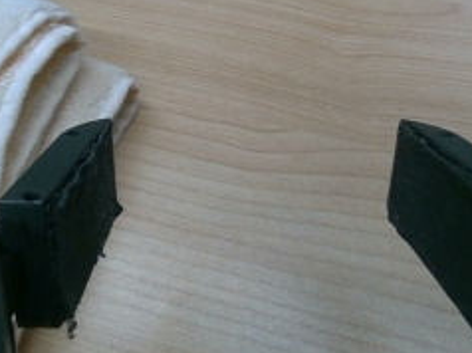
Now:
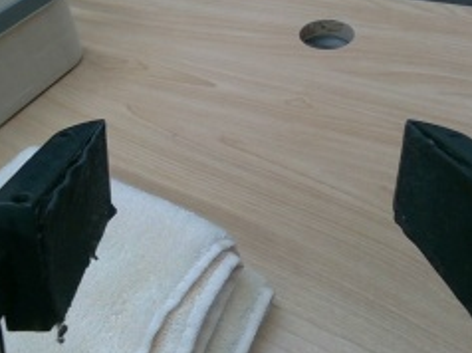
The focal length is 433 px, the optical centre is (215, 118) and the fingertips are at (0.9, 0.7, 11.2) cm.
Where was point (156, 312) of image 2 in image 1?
out of view
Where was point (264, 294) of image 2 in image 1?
[122, 82]
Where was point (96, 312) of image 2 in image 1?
out of view
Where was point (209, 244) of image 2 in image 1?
[31, 13]
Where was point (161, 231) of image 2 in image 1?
out of view
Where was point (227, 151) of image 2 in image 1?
out of view
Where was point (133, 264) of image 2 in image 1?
out of view
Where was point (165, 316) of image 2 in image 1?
out of view
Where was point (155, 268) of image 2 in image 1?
out of view
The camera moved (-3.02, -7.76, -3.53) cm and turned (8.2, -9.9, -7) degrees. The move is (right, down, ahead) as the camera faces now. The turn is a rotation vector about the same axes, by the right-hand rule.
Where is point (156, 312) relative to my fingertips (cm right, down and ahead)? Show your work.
Match in image 1: out of view, so can't triangulate
Estimated depth ≈ 18.1 cm
Right of the camera = (x - centre x) × depth / focal length = (156 - 215) × 18.1 / 433 = -2.5 cm
Down from the camera = (y - centre y) × depth / focal length = (312 - 118) × 18.1 / 433 = 8.1 cm
From the fingertips = (right, down, depth) - fingertips = (-2.5, 8.1, 18.1) - (0.9, 0.7, 11.2) = (-3.4, 7.4, 6.9) cm
Between the fingers? no
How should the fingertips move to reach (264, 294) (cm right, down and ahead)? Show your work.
Match in image 1: (122, 82)
Lens distortion: small
Corrected for the turn = (122, 82) rotated by (-8.2, 9.9, 7) degrees = (199, 138)
Shift in y = 138 - 294 = -156 px
Pixels from centre = 138 - 118 = 20 px
Depth = (focal length × move down - pixels from centre × move ahead) / shift = (433 × (-7.76) - 20 × (-3.53)) / (-156) = (-3360.08 - (-70.6)) / (-156) = -3289.48 / (-156) = 21.1 cm
Right of the camera = (x - centre x) × depth / focal length = (264 - 215) × 21.1 / 433 = 2.4 cm
Down from the camera = (y - centre y) × depth / focal length = (294 - 118) × 21.1 / 433 = 8.6 cm
From the fingertips = (right, down, depth) - fingertips = (2.4, 8.6, 21.1) - (0.9, 0.7, 11.2) = (1.5, 7.9, 9.9) cm
Between the fingers? no
